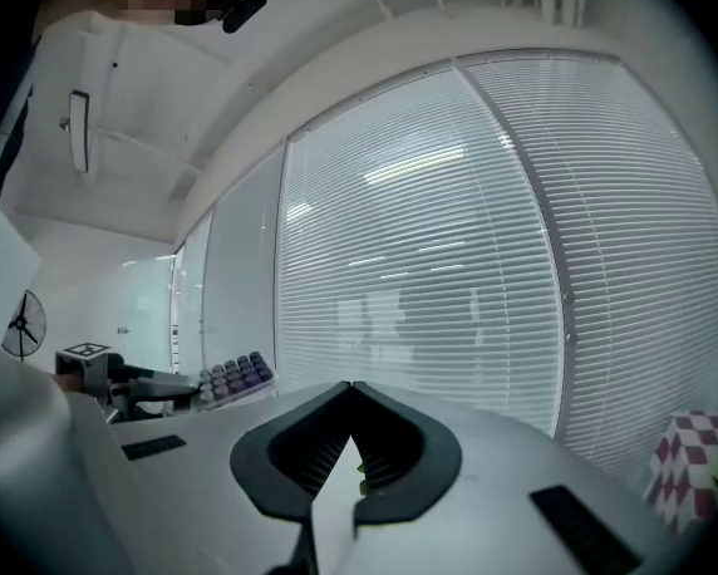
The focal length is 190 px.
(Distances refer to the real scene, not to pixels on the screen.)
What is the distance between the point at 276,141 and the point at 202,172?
2060 millimetres

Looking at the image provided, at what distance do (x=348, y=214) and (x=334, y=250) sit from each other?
0.487ft

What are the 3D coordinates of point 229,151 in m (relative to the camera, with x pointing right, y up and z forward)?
(-1.363, 1.428, 1.494)

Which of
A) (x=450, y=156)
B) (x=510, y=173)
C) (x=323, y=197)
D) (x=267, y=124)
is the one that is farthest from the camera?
(x=267, y=124)

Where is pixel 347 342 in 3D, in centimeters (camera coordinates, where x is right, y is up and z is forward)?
(-4.1, -18.8, 63.5)

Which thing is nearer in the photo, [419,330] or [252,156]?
[419,330]

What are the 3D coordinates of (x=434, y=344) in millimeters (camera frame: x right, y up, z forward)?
(213, -161, 500)

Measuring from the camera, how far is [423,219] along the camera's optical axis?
0.55 metres

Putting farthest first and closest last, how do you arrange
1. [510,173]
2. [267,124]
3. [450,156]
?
[267,124] > [450,156] > [510,173]

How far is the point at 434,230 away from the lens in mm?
530

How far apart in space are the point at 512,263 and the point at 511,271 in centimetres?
2.4

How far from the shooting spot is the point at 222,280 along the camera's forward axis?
1.14 m

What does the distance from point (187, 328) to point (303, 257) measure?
70.15 inches

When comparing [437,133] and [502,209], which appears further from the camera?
[437,133]

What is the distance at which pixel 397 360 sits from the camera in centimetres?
54.6

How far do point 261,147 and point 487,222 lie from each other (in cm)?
150.5

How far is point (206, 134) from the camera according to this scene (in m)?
1.51

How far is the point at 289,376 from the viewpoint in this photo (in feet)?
2.46

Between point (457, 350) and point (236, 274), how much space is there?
3.929ft

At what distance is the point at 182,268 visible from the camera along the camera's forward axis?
181.6 cm

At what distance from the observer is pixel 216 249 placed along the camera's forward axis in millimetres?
1263

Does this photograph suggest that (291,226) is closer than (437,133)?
No

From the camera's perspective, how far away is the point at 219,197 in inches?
54.93
